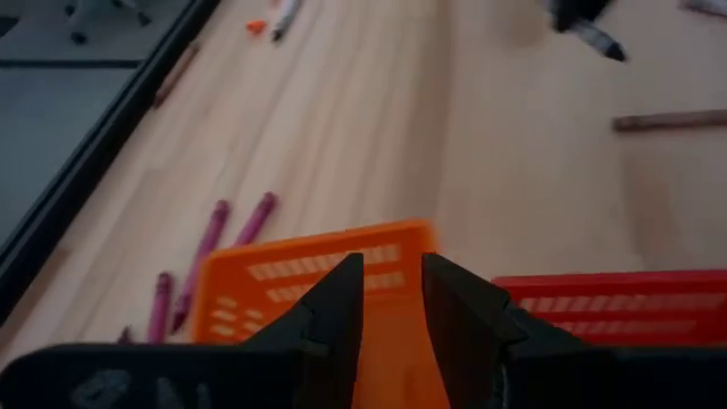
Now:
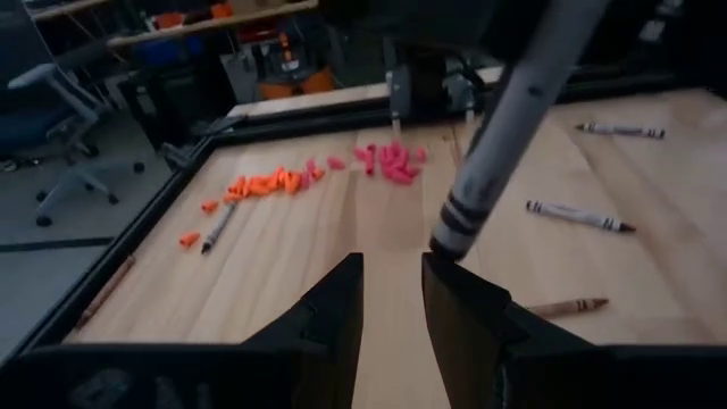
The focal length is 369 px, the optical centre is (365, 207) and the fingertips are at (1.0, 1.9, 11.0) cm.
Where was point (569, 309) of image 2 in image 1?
[724, 119]
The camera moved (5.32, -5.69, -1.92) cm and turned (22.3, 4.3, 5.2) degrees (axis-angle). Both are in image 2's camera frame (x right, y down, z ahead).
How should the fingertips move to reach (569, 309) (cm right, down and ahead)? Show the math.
Match in image 1: (724, 119)
Lens distortion: small
Without the rotation = (724, 119) rotated by (-22.3, -4.3, -5.2) degrees = (662, 237)
Parallax in x = 662 - 569 = 93 px
Pixels from centre = 662 - 365 = 297 px
Depth = (focal length * move right - pixels from centre * move ahead) / parallax = (369 * 5.32 - 297 * (-1.92)) / 93 = (1963.08 - (-570.24)) / 93 = 2533.32 / 93 = 27.2 cm
Right of the camera ≈ 15.2 cm
Down from the camera ≈ 7.6 cm
From the fingertips = (right, down, depth) - fingertips = (15.2, 7.6, 27.2) - (1.0, 1.9, 11.0) = (14.2, 5.7, 16.2) cm
Would the fingertips close on that exact spot? no
